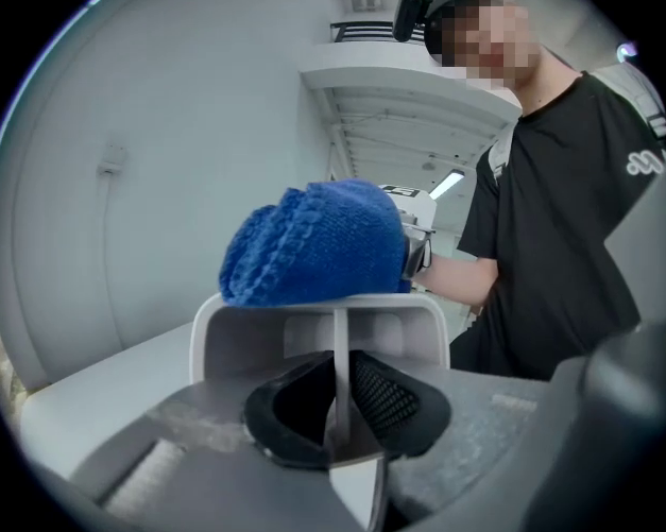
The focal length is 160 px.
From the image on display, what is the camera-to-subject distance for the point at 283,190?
1035mm

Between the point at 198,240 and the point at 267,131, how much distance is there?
70.0cm

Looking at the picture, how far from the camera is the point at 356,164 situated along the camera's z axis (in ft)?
7.768

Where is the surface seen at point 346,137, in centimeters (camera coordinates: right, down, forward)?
(16.5, -165.6, 174.7)

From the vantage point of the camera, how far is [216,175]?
0.544 m

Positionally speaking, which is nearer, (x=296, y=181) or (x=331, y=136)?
(x=296, y=181)

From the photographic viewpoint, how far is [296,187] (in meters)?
1.200

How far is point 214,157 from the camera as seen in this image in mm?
504

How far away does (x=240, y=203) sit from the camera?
2.355ft

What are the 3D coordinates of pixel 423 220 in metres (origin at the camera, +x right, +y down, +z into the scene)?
(0.103, -0.053, 0.166)

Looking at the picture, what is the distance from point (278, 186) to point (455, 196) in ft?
10.278

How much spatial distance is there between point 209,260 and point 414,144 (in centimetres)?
231.5

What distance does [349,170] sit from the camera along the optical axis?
7.874 feet

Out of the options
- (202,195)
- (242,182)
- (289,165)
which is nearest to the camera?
(202,195)

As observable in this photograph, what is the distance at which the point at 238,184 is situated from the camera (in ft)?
2.201

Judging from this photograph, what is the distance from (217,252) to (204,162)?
38.2 cm

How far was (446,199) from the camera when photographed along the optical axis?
2640 mm

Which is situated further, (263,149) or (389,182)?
(389,182)

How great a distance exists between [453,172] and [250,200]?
2.362 meters

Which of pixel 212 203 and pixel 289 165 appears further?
pixel 289 165

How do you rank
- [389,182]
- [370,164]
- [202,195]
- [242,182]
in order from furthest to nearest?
[389,182], [370,164], [242,182], [202,195]

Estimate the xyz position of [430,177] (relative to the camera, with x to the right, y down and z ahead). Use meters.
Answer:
(1.553, -1.429, 2.148)

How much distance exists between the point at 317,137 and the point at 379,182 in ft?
6.144
